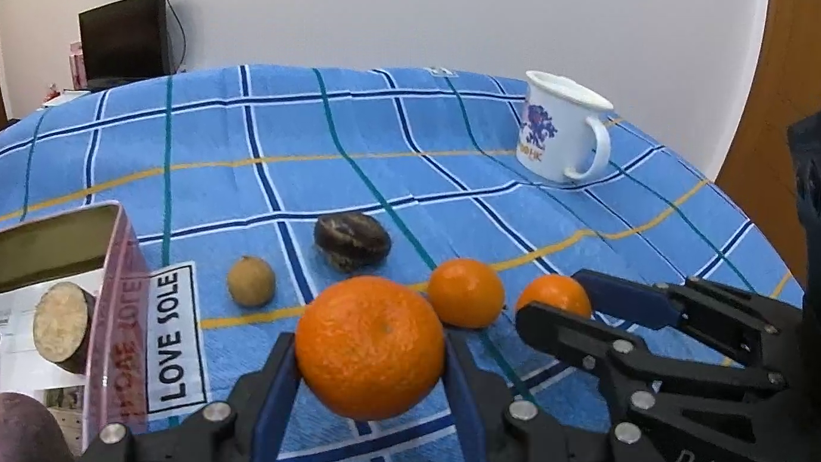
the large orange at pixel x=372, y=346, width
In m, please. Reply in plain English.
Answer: Measured across, the large orange at pixel x=372, y=346 comes to 0.044 m.
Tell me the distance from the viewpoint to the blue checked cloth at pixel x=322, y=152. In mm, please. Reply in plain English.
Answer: From the viewpoint of this photo, the blue checked cloth at pixel x=322, y=152 is 312 mm away.
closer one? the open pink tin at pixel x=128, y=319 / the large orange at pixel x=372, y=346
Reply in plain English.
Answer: In the depth comparison of the open pink tin at pixel x=128, y=319 and the large orange at pixel x=372, y=346, the closer one is the large orange.
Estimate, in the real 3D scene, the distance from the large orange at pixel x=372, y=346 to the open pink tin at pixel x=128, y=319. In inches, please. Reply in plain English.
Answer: Going straight from the large orange at pixel x=372, y=346 to the open pink tin at pixel x=128, y=319 covers 4.7 in.
